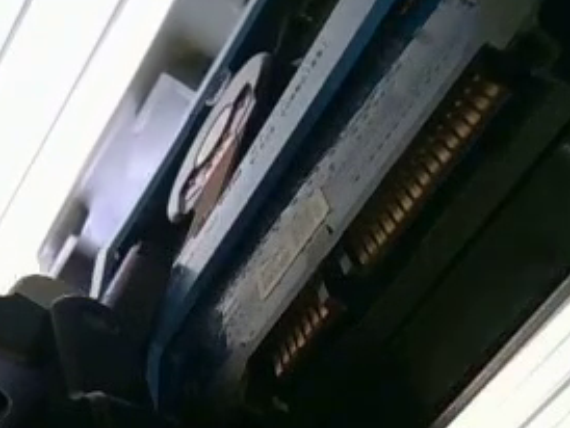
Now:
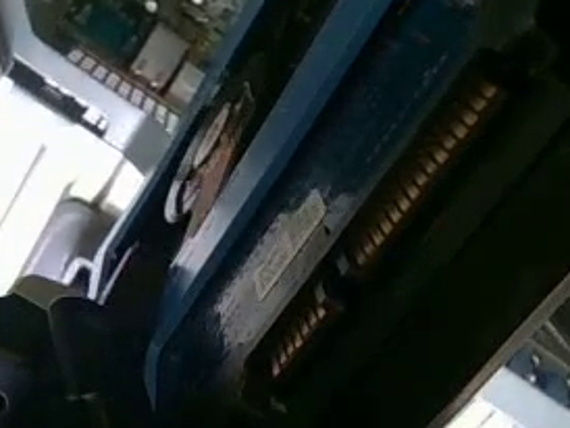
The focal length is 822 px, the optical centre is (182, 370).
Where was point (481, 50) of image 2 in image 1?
on the gripper
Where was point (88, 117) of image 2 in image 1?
out of view
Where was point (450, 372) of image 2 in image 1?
on the gripper
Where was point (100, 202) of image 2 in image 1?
out of view
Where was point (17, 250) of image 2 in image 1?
out of view
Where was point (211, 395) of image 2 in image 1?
on the gripper
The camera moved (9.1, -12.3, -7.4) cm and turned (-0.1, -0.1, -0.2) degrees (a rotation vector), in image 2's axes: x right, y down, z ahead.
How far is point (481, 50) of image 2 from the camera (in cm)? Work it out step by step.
Same point in image 1: it moves with the camera, so can't triangulate
Estimated depth ≈ 7.8 cm
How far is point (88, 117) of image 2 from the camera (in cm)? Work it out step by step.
Same point in image 1: out of view, so can't triangulate
Estimated depth ≈ 28.4 cm
